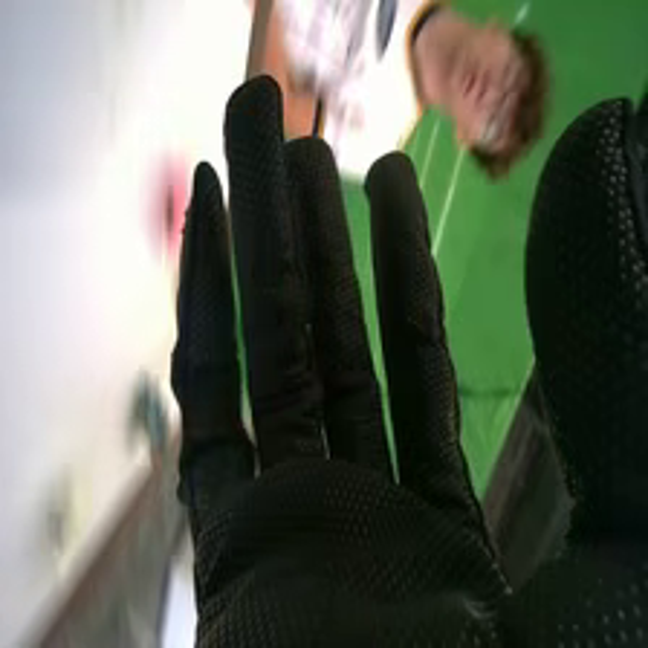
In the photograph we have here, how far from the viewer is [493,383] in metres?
1.463

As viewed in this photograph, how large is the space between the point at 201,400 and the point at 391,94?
0.837m

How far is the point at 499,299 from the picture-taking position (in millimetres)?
1441

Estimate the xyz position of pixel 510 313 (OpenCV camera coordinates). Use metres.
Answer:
(0.813, -0.019, 1.442)

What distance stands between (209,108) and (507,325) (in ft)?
4.759

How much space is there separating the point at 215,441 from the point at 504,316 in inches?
62.15

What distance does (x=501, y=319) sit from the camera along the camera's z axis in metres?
1.446

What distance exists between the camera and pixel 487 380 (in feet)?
4.807

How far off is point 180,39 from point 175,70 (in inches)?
0.59

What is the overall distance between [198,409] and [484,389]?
61.85 inches

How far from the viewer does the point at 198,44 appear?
290mm

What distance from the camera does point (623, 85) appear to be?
123.2cm

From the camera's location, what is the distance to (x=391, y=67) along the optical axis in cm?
80.7

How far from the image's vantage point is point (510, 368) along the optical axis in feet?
4.766

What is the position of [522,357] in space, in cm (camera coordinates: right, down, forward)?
(86.8, 8.9, 144.7)

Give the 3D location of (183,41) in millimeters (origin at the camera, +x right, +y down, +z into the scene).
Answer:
(-119, -131, 270)

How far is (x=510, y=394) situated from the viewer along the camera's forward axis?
146.3 cm
